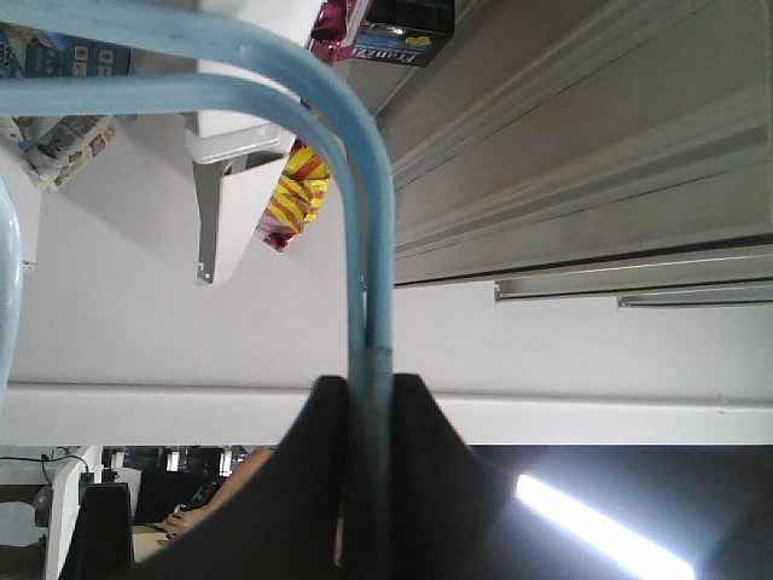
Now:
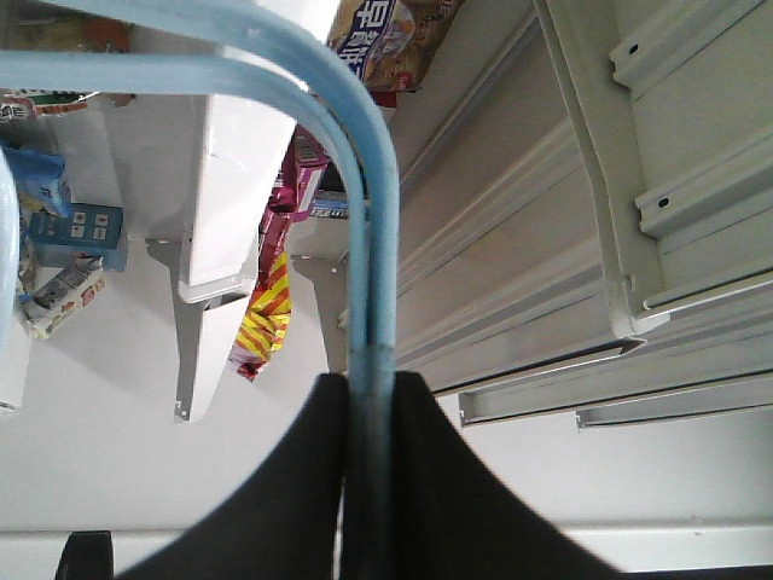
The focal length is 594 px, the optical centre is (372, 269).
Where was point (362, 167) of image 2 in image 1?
moved
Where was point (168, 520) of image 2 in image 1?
[194, 376]
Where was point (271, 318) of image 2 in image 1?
[305, 183]
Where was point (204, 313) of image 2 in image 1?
[224, 178]
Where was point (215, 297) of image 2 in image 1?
[239, 157]
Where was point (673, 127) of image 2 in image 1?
out of view
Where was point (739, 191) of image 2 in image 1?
out of view
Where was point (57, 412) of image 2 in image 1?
[75, 267]
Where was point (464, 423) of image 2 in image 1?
[498, 298]
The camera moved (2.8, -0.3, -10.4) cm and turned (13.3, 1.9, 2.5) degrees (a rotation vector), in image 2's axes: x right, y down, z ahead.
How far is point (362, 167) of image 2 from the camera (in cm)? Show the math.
Same point in image 1: it moved, so can't triangulate
Depth ≈ 10.2 cm
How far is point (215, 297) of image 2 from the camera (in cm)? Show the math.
Same point in image 1: (239, 157)
Lens distortion: small
With the camera's turn undone = (239, 157) rotated by (-13.3, -1.9, -2.5) degrees = (219, 302)
Disparity in y = 302 − 297 = 5 px, too small to triangulate
Depth ≈ 34.8 cm
